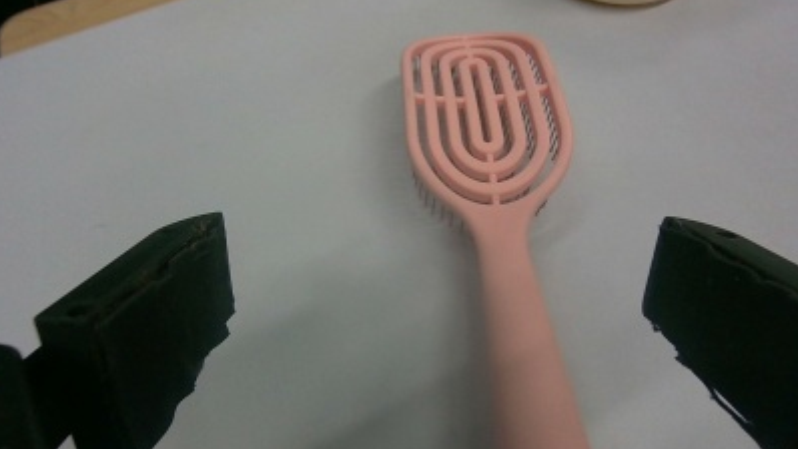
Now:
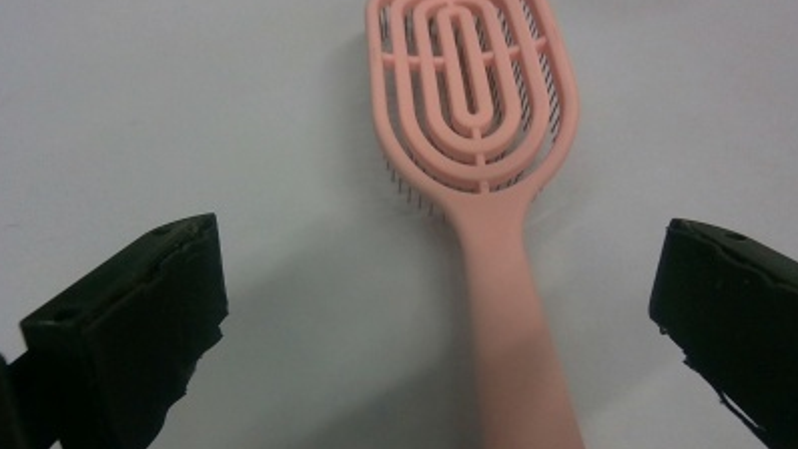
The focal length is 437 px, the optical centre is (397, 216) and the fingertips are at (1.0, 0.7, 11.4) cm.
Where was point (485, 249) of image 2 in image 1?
[497, 249]
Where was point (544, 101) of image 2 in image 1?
[546, 134]
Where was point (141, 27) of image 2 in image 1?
[208, 67]
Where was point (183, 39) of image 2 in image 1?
[244, 78]
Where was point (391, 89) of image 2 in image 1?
[422, 121]
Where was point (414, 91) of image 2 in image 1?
[439, 123]
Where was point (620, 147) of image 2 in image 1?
[611, 175]
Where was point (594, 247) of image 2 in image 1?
[590, 256]
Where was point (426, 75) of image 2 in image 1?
[449, 110]
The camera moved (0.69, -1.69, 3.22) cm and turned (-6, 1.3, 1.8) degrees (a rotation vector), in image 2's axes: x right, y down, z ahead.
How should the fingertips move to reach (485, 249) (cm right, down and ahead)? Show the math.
Match in image 1: (497, 249)
Lens distortion: small
Corrected for the turn = (497, 249) rotated by (6, -1.3, -1.8) degrees = (487, 200)
Parallax in y = 200 - 249 = -49 px
Pixels from centre = 200 - 216 = -16 px
Depth = (focal length * move down - pixels from centre * move ahead) / parallax = (437 * (-1.69) - (-16) * 3.22) / (-49) = (-738.53 - (-51.52)) / (-49) = -687.01 / (-49) = 14.0 cm
Right of the camera = (x - centre x) * depth / focal length = (485 - 397) * 14.0 / 437 = 2.8 cm
Down from the camera = (y - centre y) * depth / focal length = (249 - 216) * 14.0 / 437 = 1.1 cm
Offset = (right, down, depth) - fingertips = (2.8, 1.1, 14.0) - (1.0, 0.7, 11.4) = (1.8, 0.4, 2.6) cm
If I closed now, would that point be between the fingertips? no
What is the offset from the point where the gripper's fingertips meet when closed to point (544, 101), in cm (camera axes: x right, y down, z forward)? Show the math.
Match in image 1: (546, 134)
Lens distortion: small
Corrected for the turn = (546, 134) rotated by (6, -1.3, -1.8) degrees = (535, 82)
Parallax in y = 82 - 101 = -19 px
Pixels from centre = 82 - 216 = -134 px
Depth = (focal length * move down - pixels from centre * move ahead) / parallax = (437 * (-1.69) - (-134) * 3.22) / (-19) = (-738.53 - (-431.48)) / (-19) = -307.05 / (-19) = 16.2 cm
Right of the camera = (x - centre x) * depth / focal length = (544 - 397) * 16.2 / 437 = 5.4 cm
Down from the camera = (y - centre y) * depth / focal length = (101 - 216) * 16.2 / 437 = -4.3 cm
Offset = (right, down, depth) - fingertips = (5.4, -4.3, 16.2) - (1.0, 0.7, 11.4) = (4.4, -5.0, 4.8) cm
If I closed now, would that point be between the fingertips? no
